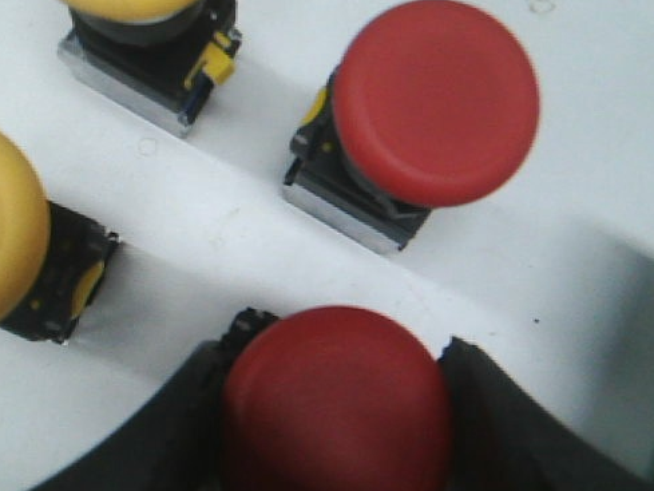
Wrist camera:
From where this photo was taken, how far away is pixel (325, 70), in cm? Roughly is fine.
19 cm

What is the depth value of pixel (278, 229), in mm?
186 mm

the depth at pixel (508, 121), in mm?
119 mm

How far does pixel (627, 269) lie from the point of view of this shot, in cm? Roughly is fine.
20 cm

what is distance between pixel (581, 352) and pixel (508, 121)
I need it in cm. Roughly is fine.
10 cm

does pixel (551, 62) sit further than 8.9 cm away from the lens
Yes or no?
yes

